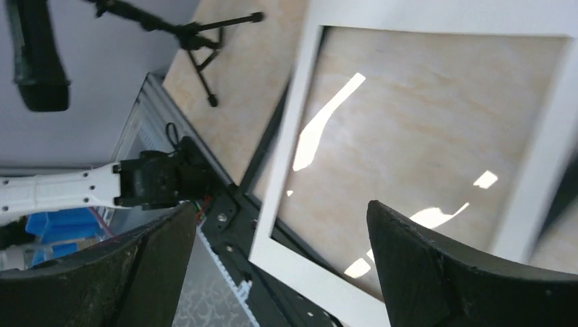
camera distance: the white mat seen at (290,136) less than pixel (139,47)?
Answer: Yep
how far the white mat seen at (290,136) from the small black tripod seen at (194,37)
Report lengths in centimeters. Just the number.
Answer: 21.4
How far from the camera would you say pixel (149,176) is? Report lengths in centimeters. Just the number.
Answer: 41.9
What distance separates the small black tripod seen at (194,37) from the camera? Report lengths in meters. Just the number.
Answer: 0.450
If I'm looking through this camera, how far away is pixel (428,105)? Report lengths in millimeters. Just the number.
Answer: 326
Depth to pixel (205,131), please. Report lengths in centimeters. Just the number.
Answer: 54.6
